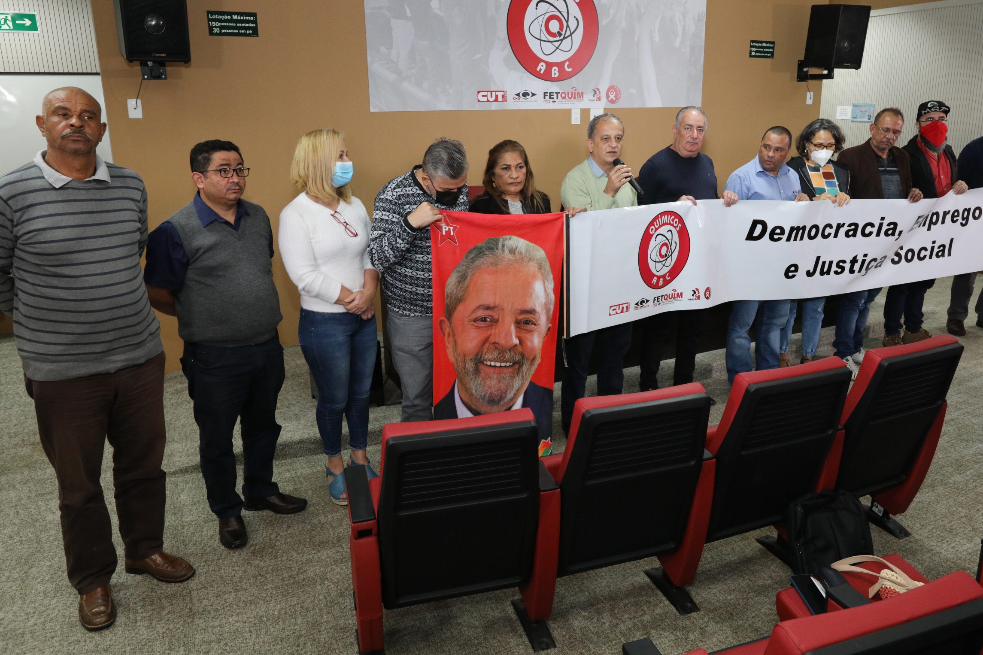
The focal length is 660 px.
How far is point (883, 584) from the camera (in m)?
1.945
